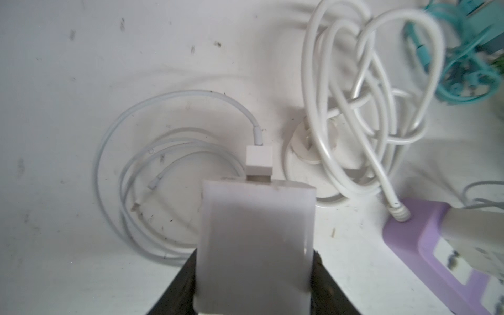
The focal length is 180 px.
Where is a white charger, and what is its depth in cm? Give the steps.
Position in the image: (256, 231)
Edges: (200, 228), (313, 235)
Span in pixels = √((313 - 200)² + (235 - 228)²) = 113 px
Physical span ≈ 4.6 cm
Distance from the camera = focal length · physical span / span in pixels = 180 · 4.6 / 113 = 7.3 cm
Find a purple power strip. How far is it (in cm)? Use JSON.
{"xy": [409, 237], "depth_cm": 14.3}
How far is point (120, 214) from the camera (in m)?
0.135
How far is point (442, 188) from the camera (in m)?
0.180
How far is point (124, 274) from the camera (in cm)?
13.0
